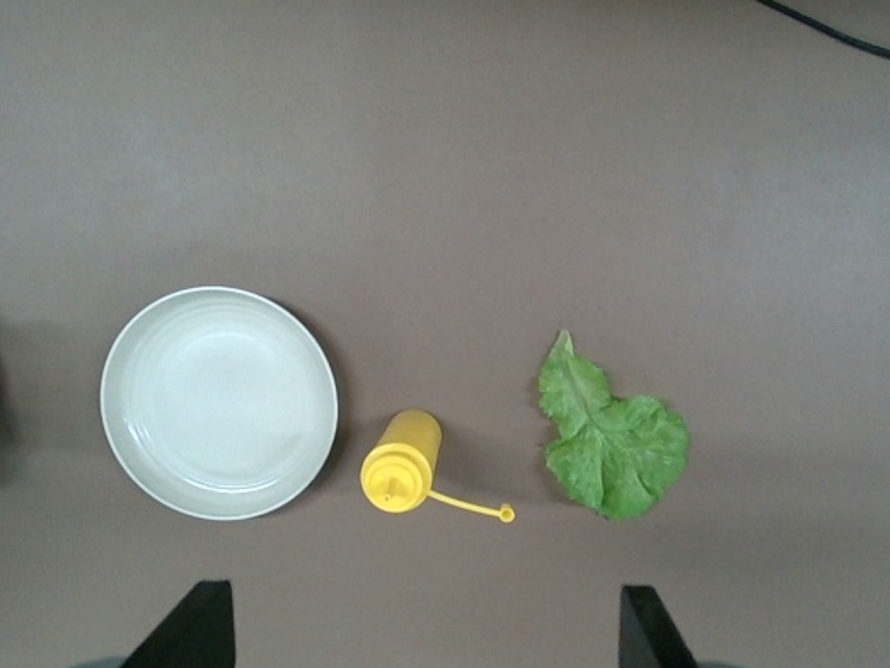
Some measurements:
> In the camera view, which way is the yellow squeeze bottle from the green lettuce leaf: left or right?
Left.
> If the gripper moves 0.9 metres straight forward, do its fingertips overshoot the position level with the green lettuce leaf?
Yes.
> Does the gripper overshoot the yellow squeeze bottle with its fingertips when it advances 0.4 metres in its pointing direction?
Yes.
